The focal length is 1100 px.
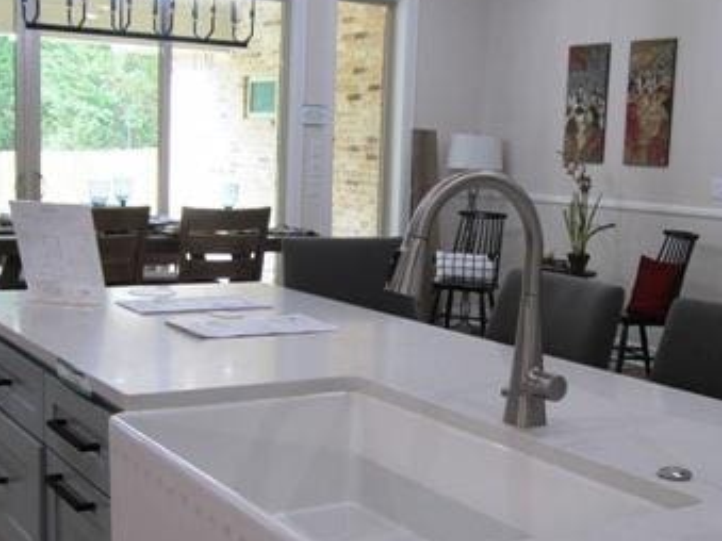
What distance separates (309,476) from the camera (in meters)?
2.00

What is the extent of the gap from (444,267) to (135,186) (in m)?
1.99

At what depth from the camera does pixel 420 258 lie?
1.59m

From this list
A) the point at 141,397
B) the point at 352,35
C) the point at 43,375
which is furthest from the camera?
the point at 352,35

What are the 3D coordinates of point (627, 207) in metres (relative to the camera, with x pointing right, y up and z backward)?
(1.65, 0.39, -6.79)

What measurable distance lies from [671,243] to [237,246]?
2.56 metres

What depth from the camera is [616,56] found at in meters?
6.82

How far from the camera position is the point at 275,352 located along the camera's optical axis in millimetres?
2311

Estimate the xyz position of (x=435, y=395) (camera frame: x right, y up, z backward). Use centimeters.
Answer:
(13, -22, -195)

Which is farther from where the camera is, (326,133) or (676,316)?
(326,133)

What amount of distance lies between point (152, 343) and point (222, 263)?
3.28m

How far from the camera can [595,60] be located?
6973mm

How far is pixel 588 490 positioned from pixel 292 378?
69cm

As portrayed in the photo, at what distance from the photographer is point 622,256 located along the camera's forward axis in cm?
684

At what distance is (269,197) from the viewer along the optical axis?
24.4 ft

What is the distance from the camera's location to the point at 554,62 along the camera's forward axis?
288 inches

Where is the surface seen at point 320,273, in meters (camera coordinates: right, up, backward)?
(-0.13, -0.01, -3.52)

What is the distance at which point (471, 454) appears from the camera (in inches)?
68.9

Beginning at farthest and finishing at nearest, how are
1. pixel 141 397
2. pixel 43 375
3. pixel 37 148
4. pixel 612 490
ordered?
pixel 37 148
pixel 43 375
pixel 141 397
pixel 612 490

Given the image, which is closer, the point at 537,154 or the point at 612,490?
the point at 612,490

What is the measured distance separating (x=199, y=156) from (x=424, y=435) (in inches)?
216

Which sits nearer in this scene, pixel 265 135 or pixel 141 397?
pixel 141 397

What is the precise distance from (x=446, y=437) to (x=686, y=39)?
5142 millimetres
